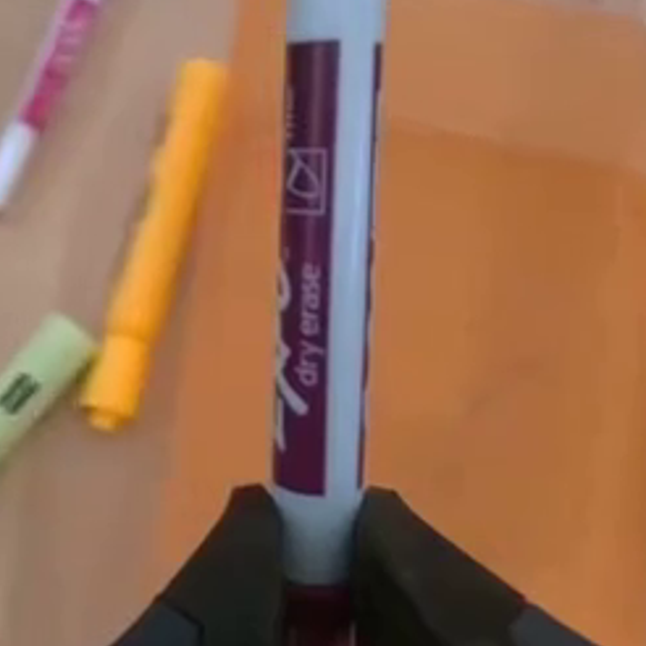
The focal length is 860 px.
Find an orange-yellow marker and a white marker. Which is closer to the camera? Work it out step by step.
Orange-yellow marker: pixel (145, 290), depth ≈ 26.4 cm
White marker: pixel (324, 6), depth ≈ 8.6 cm
Depths: 8.6 < 26.4
Closer: white marker
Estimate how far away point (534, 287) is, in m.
0.297
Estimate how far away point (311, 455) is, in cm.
9.6
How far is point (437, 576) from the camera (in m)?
0.080
